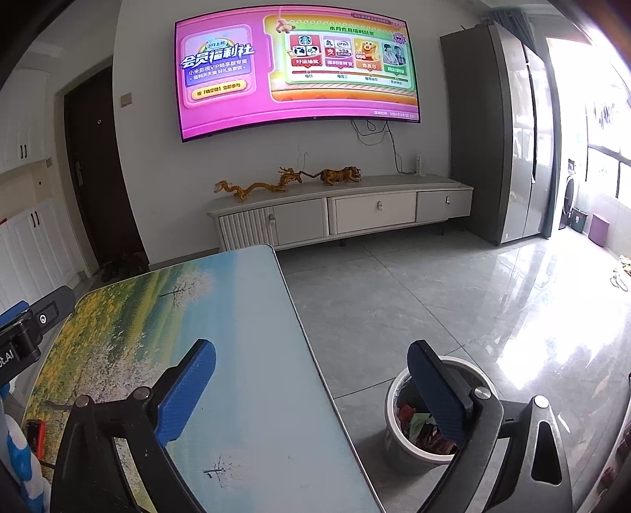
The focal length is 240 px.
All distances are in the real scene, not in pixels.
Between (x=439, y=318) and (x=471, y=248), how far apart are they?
2.721 ft

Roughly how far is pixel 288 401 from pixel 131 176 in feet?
5.302

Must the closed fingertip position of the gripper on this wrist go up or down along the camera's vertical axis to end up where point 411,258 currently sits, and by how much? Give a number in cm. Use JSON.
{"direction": "up", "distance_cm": 13.6}

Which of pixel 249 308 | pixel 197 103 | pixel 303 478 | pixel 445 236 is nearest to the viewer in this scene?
pixel 303 478

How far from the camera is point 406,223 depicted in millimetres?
1464

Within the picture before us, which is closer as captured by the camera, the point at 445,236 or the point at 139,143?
the point at 139,143

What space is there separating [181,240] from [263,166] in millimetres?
713

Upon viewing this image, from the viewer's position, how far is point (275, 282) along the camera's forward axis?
16.72 inches

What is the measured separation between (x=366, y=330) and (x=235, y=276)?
627mm

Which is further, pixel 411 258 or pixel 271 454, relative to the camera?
pixel 411 258

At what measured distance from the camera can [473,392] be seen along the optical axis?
0.213ft

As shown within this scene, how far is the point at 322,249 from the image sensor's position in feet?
5.009

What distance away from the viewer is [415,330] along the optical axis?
2.907ft

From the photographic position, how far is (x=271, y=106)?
3.624ft

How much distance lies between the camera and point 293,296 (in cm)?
114.1

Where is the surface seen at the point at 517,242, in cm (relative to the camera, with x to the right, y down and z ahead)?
(169.0, -26.7, 145.2)

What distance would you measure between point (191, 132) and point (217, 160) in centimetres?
24.4

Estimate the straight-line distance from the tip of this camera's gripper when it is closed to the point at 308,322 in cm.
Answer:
87.2

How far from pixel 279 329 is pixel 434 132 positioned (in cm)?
192.7

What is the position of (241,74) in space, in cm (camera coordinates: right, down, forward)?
(-38.6, -110.3, 95.8)

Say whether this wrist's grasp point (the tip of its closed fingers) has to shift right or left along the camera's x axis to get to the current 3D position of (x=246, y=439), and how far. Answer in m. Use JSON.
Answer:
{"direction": "left", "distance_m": 0.065}

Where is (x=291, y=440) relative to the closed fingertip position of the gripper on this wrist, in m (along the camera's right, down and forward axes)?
(-0.020, 0.121, 0.062)

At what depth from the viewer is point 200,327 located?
0.339 m

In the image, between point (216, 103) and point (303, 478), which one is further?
point (216, 103)

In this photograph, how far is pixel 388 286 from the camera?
114.9 centimetres

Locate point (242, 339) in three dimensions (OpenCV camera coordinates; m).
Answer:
(-0.094, 0.087, 0.314)

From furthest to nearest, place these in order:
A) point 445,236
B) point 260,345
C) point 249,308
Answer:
point 445,236 > point 249,308 > point 260,345
